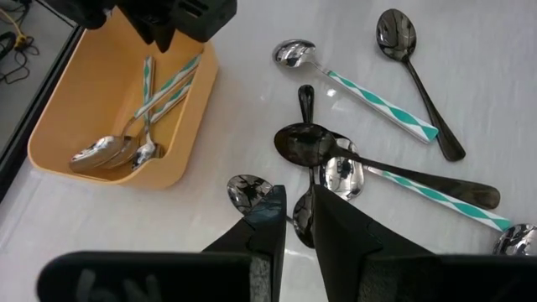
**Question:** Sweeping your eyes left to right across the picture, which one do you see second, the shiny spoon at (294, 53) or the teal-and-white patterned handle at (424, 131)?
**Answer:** The teal-and-white patterned handle

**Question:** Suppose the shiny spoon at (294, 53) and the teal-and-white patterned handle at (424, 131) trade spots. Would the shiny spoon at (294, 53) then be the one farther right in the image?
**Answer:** Yes

